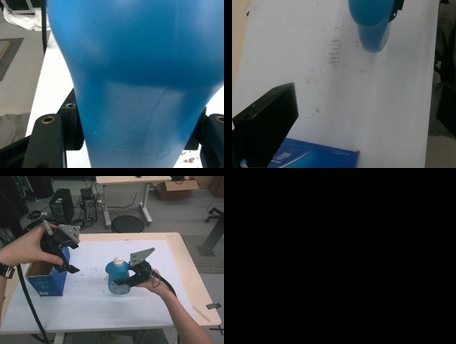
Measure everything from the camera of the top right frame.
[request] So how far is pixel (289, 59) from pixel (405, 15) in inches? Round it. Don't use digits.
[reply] Twelve inches
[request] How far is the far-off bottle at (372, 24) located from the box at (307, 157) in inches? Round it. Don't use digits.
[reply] Ten inches
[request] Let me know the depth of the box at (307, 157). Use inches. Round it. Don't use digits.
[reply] Eleven inches
